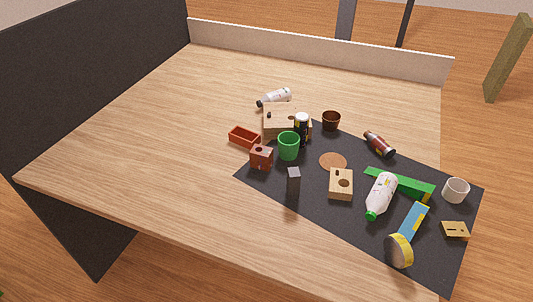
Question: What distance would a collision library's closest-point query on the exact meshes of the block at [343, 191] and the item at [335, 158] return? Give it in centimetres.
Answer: 0.9

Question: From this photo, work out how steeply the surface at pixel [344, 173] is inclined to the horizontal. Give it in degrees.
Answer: 0

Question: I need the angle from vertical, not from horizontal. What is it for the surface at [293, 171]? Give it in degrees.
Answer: 90

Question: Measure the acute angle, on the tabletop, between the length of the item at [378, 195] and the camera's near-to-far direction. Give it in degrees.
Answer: 33

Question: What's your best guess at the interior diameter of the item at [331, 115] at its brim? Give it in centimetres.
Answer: 7.1

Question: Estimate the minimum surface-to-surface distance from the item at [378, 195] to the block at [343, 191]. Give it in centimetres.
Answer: 4.1

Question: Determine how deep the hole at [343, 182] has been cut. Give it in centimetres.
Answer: 2.8

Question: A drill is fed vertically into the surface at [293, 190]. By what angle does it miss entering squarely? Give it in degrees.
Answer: 90

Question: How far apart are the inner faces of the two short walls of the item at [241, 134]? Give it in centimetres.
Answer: 9.7

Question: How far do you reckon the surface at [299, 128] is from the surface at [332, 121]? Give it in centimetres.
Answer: 22.8

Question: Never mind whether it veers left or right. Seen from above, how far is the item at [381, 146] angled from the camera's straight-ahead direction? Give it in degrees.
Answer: 25

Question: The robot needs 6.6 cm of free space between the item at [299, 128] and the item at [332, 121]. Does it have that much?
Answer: yes

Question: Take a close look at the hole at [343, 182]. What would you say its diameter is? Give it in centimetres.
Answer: 3.6

